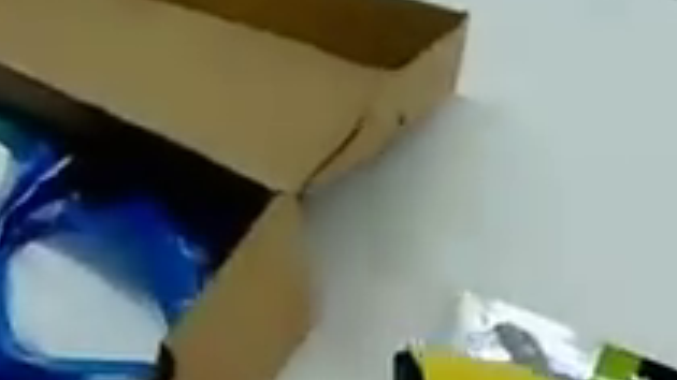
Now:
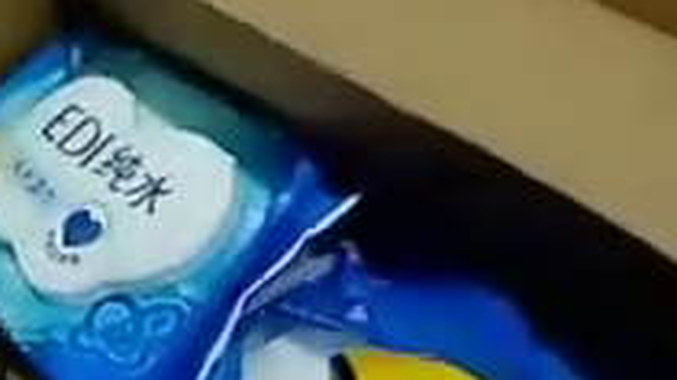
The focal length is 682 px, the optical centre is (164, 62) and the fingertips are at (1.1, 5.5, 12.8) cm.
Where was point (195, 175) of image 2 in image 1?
out of view
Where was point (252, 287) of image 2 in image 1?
[8, 212]
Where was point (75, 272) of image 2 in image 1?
out of view
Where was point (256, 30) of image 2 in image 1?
[23, 75]
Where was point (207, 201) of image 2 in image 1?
out of view
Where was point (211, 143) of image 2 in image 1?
out of view
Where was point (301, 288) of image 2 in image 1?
[47, 217]
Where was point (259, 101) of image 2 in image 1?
[21, 113]
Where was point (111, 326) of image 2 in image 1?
out of view
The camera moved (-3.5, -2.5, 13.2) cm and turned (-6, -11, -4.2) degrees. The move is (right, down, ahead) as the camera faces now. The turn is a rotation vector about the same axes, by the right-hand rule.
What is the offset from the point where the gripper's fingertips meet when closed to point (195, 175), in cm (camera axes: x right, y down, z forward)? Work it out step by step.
Match in image 1: out of view, so can't triangulate
Depth ≈ 20.6 cm
Right of the camera = (x − centre x) × depth ÷ focal length = (195 − 164) × 20.6 ÷ 682 = 0.9 cm
Down from the camera = (y − centre y) × depth ÷ focal length = (175 − 62) × 20.6 ÷ 682 = 3.4 cm
Offset = (right, down, depth) − fingertips = (0.9, 3.4, 20.6) − (1.1, 5.5, 12.8) = (-0.2, -2.1, 7.8) cm
Between the fingers? no
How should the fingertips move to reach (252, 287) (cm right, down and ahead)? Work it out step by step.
Match in image 1: (8, 212)
Lens distortion: small
Without the rotation = (8, 212) rotated by (6, 11, 4.2) degrees = (135, 129)
Parallax in y = 129 − 287 = -158 px
Pixels from centre = 129 − 62 = 67 px
Depth = (focal length × move down − pixels from centre × move ahead) ÷ parallax = (682 × (-2.5) − 67 × 13.2) ÷ (-158) = (-1705 − 884.4) ÷ (-158) = -2589.4 ÷ (-158) = 16.4 cm
Right of the camera ≈ 2.2 cm
Down from the camera ≈ 5.6 cm
Offset = (right, down, depth) − fingertips = (2.2, 5.6, 16.4) − (1.1, 5.5, 12.8) = (1.1, 0.1, 3.6) cm
Between the fingers? no
